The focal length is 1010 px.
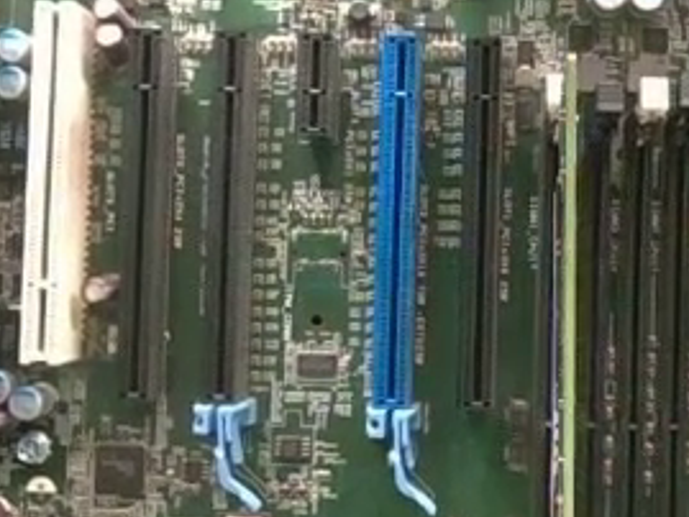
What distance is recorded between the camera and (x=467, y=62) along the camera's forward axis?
0.244m

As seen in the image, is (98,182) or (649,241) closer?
(649,241)

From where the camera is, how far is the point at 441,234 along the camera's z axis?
250 millimetres

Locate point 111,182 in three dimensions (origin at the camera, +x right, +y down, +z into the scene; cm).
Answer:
(-5.6, -1.9, 26.0)

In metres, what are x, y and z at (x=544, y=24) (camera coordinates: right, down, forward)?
(0.050, -0.059, 0.247)

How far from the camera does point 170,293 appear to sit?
25.8 cm

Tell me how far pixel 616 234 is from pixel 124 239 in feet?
0.392

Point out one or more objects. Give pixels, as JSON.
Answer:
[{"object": "ram", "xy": [569, 316]}]

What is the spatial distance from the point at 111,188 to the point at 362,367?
76 millimetres

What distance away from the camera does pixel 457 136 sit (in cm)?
24.9

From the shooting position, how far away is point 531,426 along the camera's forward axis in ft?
0.808

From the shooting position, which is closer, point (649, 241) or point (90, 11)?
point (649, 241)

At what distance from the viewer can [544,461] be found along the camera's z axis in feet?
0.807

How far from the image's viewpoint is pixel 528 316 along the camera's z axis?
246 mm

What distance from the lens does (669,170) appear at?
0.239 m

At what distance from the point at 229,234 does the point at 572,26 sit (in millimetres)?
99

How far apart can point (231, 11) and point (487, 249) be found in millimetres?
87
